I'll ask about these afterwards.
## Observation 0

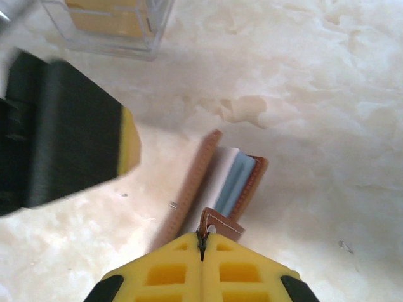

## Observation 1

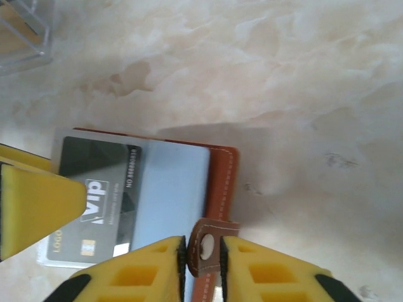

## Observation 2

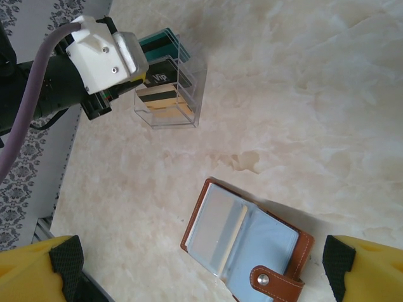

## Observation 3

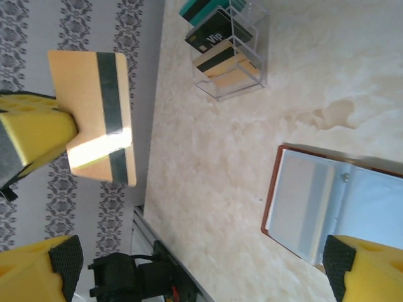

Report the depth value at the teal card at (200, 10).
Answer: 33.4 cm
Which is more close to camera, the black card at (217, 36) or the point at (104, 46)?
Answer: the black card at (217, 36)
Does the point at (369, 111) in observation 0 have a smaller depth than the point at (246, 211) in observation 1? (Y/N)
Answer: N
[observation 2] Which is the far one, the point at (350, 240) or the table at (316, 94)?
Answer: the table at (316, 94)
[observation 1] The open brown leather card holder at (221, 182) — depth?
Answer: 13.7 cm
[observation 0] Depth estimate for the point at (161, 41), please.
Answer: 24.5 cm
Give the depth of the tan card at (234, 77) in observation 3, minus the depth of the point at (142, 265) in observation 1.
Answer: 27.1 cm
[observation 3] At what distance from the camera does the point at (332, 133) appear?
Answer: 22.7 cm
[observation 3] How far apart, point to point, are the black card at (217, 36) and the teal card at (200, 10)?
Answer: 4.5 cm
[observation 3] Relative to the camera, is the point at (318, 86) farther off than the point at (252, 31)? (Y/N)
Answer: N
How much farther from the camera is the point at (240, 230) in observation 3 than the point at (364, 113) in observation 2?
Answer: 9.1 cm
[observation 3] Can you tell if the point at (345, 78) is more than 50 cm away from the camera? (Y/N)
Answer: N
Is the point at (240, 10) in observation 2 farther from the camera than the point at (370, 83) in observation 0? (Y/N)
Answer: Y
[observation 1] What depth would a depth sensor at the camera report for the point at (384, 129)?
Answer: 13.2 cm
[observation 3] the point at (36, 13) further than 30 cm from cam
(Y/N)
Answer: Y
